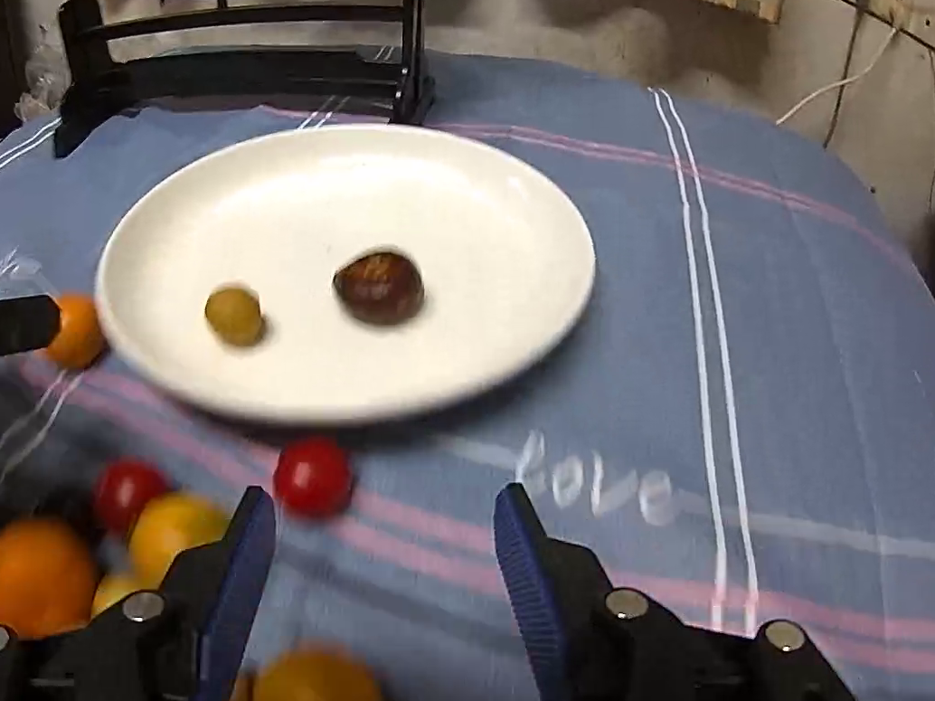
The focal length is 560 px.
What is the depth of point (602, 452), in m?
0.21
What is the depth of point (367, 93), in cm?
43.0
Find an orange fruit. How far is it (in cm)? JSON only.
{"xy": [35, 573], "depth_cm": 14.5}
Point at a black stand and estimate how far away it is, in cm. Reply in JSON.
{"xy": [106, 88], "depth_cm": 47.7}
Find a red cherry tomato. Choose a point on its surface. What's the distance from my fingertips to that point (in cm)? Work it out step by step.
Where the fingertips would meet: pixel (392, 511), depth ≈ 12.9 cm
Red cherry tomato: pixel (312, 471), depth ≈ 19.2 cm
Forward = object depth - fingertip depth = 19.2 - 12.9 = 6.3 cm
Right of the fingertips ≈ -2.8 cm
Down from the fingertips ≈ 0.3 cm
Distance = sqrt(forward^2 + right^2 + down^2) = sqrt(6.3^2 + (-2.8)^2 + 0.3^2) = 6.9 cm
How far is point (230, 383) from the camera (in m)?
0.24
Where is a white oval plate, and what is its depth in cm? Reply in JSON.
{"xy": [271, 214], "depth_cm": 33.5}
